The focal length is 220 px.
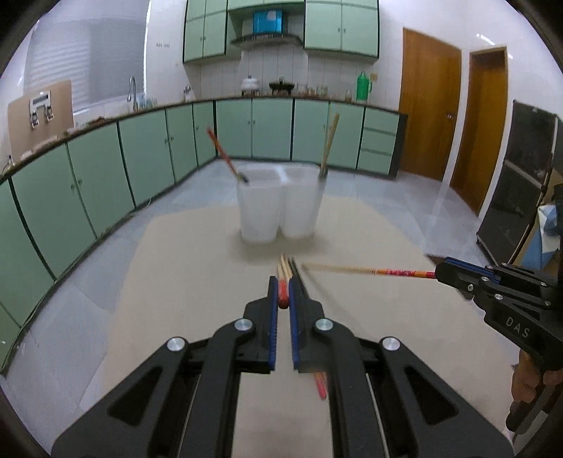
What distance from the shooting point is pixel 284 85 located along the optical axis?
6.491 feet

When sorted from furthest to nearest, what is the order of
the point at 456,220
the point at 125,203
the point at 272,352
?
the point at 456,220 → the point at 125,203 → the point at 272,352

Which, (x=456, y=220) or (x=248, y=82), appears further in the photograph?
(x=248, y=82)

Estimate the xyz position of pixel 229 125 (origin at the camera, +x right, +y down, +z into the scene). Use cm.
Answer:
(-61.3, -120.5, 220.3)

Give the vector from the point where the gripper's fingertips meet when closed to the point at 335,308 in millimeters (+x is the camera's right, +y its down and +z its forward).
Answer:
(72, 70, 144)

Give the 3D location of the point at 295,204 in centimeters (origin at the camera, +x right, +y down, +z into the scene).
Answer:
(2.0, -4.3, 35.5)

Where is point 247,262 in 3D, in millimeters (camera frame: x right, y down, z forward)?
(-57, 50, 343)

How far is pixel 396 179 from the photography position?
2188 mm

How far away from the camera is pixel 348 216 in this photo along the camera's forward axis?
472 mm

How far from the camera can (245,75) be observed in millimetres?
2242

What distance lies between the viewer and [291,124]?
205.4cm

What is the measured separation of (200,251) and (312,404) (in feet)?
0.969

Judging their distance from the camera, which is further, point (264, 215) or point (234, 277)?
point (264, 215)

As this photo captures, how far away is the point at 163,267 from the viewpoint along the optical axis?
1.048 feet

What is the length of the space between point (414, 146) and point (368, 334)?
9.332 feet

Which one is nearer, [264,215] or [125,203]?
[264,215]

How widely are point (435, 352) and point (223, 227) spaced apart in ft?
1.396

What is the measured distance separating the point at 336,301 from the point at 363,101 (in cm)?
215.2

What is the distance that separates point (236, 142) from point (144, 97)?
3.993ft

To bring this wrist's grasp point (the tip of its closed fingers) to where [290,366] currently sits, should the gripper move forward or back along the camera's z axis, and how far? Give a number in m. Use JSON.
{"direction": "forward", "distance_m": 0.076}

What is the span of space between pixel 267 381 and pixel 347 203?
1.435 ft

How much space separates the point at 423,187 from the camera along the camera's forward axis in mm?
2079

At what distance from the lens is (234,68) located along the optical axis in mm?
2201

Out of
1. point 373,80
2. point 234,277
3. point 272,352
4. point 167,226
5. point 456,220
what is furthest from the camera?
point 373,80

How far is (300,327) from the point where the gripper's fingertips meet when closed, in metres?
0.053

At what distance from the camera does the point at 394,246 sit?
390 mm

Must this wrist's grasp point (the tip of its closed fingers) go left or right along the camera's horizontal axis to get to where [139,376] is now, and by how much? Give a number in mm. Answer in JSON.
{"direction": "left", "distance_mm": 45}
